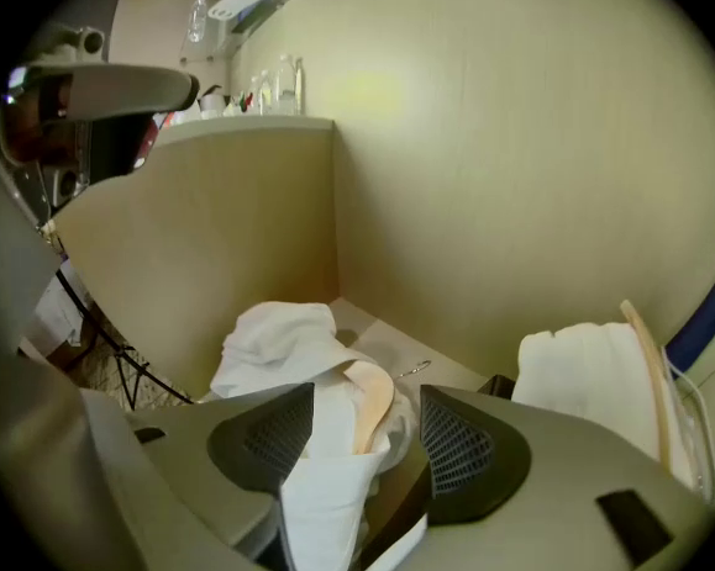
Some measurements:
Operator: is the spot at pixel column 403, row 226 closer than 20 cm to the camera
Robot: Nope.
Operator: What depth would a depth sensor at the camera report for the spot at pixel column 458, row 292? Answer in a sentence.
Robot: The camera is separated from the spot at pixel column 458, row 292 by 37.8 cm.
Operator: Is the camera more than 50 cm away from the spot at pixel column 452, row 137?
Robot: Nope.
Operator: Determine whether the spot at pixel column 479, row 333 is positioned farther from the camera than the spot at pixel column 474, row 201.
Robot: Yep.
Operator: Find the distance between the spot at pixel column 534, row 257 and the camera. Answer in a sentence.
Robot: The range from the camera to the spot at pixel column 534, row 257 is 24.3 cm.
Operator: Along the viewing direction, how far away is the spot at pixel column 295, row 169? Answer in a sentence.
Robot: Looking through the camera, the spot at pixel column 295, row 169 is about 37.4 cm away.
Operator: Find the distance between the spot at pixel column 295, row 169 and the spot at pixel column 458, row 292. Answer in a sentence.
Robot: Measured point to point, the spot at pixel column 295, row 169 and the spot at pixel column 458, row 292 are 45.7 cm apart.
